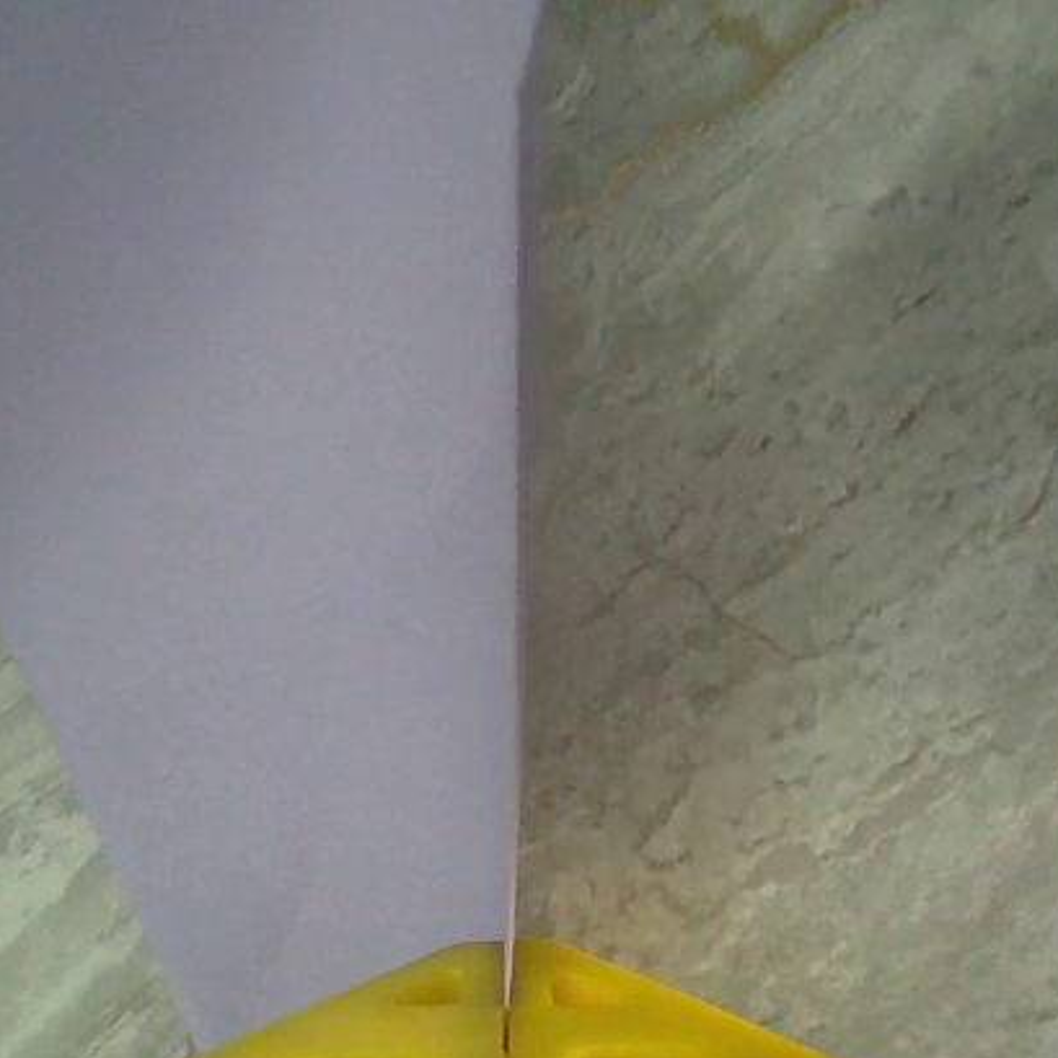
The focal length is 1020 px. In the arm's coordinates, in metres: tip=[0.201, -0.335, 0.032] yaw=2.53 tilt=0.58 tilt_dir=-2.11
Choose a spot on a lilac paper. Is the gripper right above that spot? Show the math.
Lilac paper: pixel (172, 262)
Going straight down, the gripper lands at: (507, 965)
Gap right in the picture ≈ -0.038 m
Gap up in the picture ≈ 0.078 m
Picture right, in the arm's axes = (cos(yaw), sin(yaw)) = (cos(2.53), sin(2.53)) = (-0.819, 0.574)
Picture up, in the arm's axes = (-sin(yaw), cos(yaw)) = (-0.574, -0.819)
Move = gap right × picture right + gap up × picture up = -0.038 × (-0.819, 0.574) + 0.078 × (-0.574, -0.819) = (-0.014, -0.086) m
New position = tip + move = (0.201, -0.335) + (-0.014, -0.086) = (0.187, -0.421) m
Distance to move = √((-0.014)² + (-0.086)²) = 0.087 m
Lined up (within 0.02 m)? 0.087 ≥ 0.02, so no
